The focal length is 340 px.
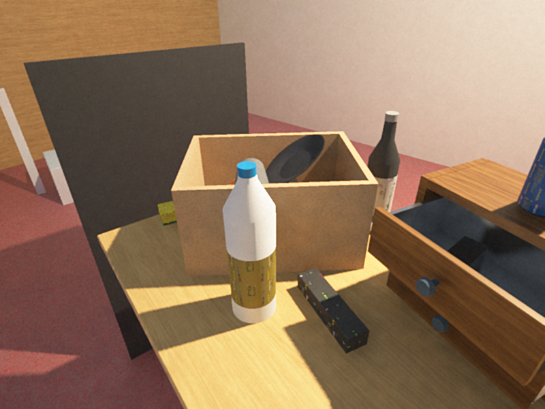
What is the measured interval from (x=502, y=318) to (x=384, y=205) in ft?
1.592

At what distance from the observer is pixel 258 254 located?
57.2 cm

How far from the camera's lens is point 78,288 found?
199.7 centimetres

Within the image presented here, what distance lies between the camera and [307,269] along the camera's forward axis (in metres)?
0.776

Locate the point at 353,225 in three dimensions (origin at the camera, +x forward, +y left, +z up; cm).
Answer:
(71.9, -16.9, -4.4)

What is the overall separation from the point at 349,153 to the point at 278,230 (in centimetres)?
26.7

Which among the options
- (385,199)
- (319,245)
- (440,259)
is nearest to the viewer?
(440,259)

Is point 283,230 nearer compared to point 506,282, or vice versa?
point 506,282

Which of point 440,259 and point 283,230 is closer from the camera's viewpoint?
point 440,259

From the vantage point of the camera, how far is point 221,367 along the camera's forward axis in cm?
57.9

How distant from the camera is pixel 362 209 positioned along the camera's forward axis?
699 millimetres

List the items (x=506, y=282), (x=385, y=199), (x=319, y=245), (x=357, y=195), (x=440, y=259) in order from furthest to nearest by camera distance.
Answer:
(x=385, y=199) → (x=319, y=245) → (x=357, y=195) → (x=506, y=282) → (x=440, y=259)

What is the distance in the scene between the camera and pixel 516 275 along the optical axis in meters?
0.566

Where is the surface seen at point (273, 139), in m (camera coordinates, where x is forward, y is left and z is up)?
(0.912, -0.003, 0.173)

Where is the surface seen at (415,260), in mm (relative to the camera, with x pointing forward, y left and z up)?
(522, -217, -84)

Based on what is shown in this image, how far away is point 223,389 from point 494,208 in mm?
516

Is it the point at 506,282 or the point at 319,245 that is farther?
the point at 319,245

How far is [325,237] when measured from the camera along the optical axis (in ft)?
2.401

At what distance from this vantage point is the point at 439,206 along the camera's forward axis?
648mm

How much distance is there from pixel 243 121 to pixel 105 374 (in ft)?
4.184

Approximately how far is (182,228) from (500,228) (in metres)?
0.579

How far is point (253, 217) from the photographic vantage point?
536mm

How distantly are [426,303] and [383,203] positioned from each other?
0.313 meters
